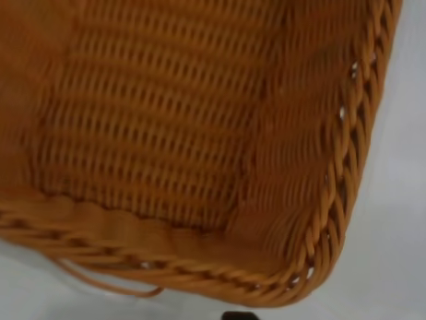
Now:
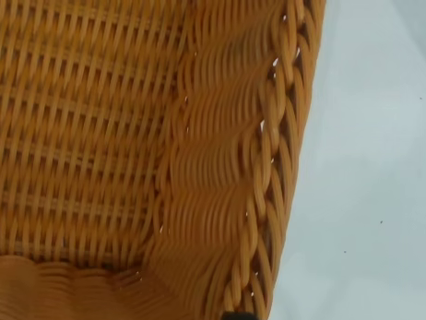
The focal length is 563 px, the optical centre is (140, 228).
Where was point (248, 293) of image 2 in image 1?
[325, 235]
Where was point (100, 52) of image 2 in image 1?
[207, 58]
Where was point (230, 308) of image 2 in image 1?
[311, 244]
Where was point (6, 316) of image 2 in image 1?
[132, 241]
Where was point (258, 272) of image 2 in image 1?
[334, 219]
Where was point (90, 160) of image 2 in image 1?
[191, 142]
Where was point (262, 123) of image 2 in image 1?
[342, 109]
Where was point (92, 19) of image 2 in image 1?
[203, 32]
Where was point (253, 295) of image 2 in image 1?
[329, 236]
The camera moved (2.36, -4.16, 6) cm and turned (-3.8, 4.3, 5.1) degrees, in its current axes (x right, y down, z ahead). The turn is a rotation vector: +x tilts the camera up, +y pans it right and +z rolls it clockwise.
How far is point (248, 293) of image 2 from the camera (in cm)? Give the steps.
Match in image 1: (325, 235)
Lens distortion: small
Without the rotation = (325, 235) rotated by (3.8, -4.3, -5.1) degrees = (278, 184)
Disparity in y = 184 - 293 = -109 px
Pixels from centre = 184 - 228 = -44 px
Depth = (focal length * move down - pixels from centre * move ahead) / disparity = (563 * (-4.16) - (-44) * 6) / (-109) = (-2342.08 - (-264)) / (-109) = -2078.08 / (-109) = 19.1 cm
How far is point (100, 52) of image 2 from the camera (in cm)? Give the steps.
Match in image 1: (207, 58)
Lens distortion: small
Without the rotation = (207, 58) rotated by (3.8, -4.3, -5.1) degrees = (148, 14)
Disparity in x = 148 - 100 = 48 px
Pixels from centre = 148 - 140 = 8 px
Depth = (focal length * move right - pixels from centre * move ahead) / disparity = (563 * 2.36 - 8 * 6) / 48 = (1328.68 - 48) / 48 = 1280.68 / 48 = 26.7 cm
